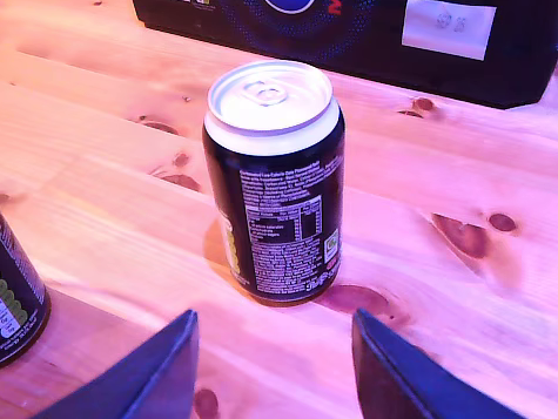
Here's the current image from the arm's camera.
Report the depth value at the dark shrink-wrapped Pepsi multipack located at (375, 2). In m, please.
0.40 metres.
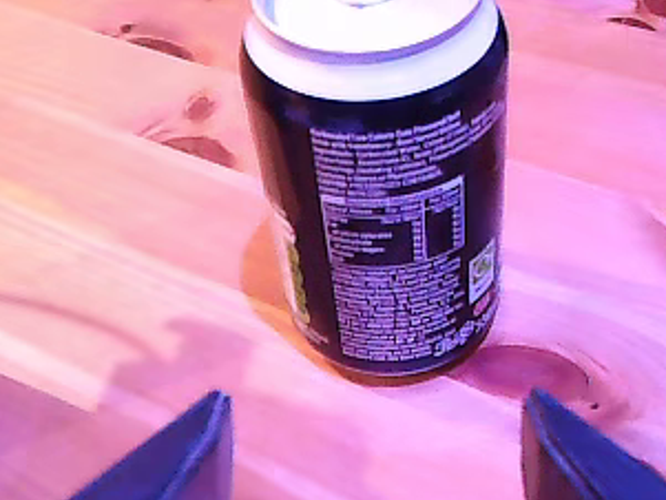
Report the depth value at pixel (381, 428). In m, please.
0.28 metres.
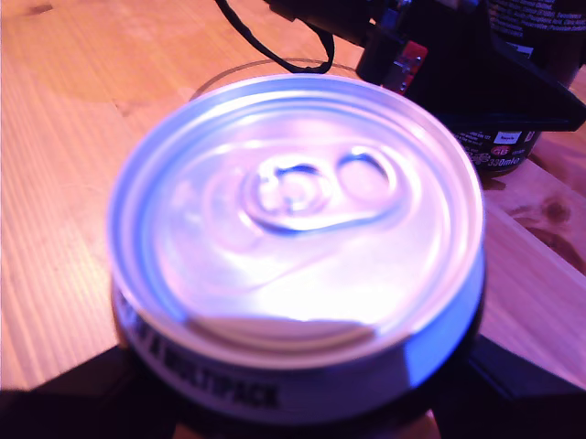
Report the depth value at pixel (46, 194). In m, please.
0.21 metres.
